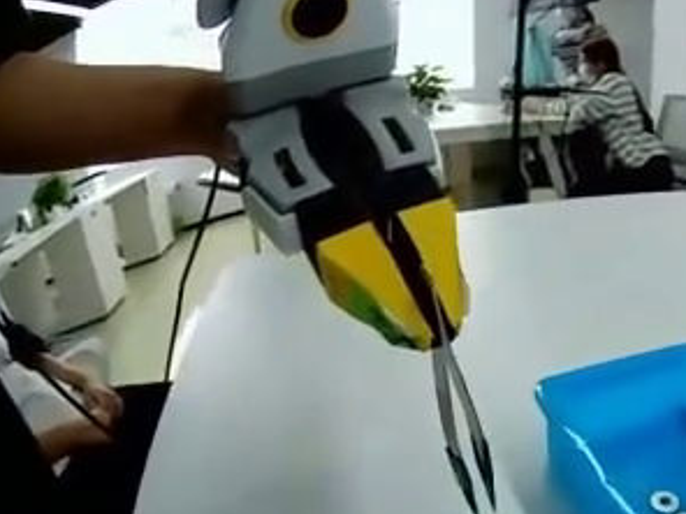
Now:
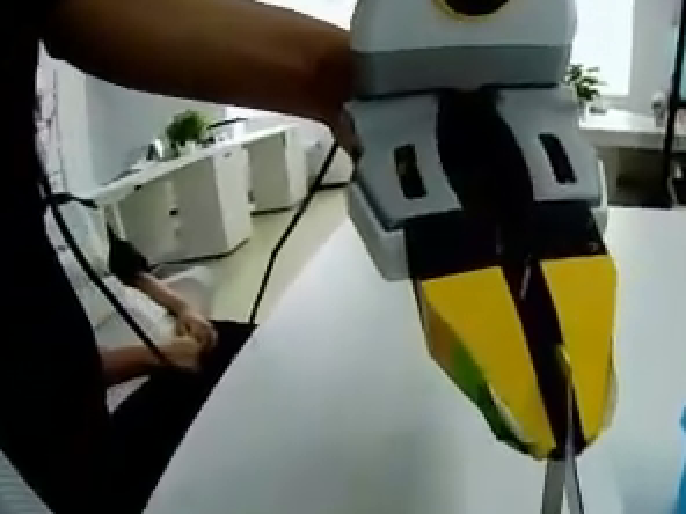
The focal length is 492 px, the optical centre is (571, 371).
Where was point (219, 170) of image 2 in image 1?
[87, 230]
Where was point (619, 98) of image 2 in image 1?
[466, 91]
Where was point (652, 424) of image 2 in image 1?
[520, 403]
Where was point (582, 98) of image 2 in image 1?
[429, 97]
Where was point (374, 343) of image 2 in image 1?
[276, 380]
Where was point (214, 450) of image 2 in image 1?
[167, 502]
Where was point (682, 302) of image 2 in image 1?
[535, 292]
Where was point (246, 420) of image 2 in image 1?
[186, 470]
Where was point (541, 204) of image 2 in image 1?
moved
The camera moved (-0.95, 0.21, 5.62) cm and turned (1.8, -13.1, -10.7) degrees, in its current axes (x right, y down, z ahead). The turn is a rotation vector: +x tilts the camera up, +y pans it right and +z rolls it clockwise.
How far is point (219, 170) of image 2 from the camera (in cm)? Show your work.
In image 1: (87, 230)
Lens distortion: too large to triangulate
Depth by eye: about 231.8 cm
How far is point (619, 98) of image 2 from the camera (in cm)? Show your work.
In image 1: (466, 91)
Lens distortion: too large to triangulate
Depth by eye: about 377.1 cm
